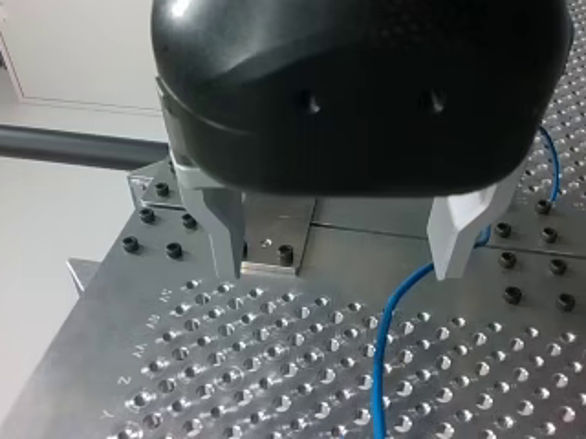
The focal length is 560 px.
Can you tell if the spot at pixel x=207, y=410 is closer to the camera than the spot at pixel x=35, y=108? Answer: yep
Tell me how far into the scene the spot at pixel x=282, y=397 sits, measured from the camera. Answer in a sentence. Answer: It's roughly 11.1 inches from the lens.
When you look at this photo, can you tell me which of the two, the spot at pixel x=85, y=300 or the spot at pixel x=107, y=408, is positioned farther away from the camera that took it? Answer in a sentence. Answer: The spot at pixel x=85, y=300 is further.
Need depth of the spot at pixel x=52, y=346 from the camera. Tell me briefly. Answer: Approximately 12.0 inches.
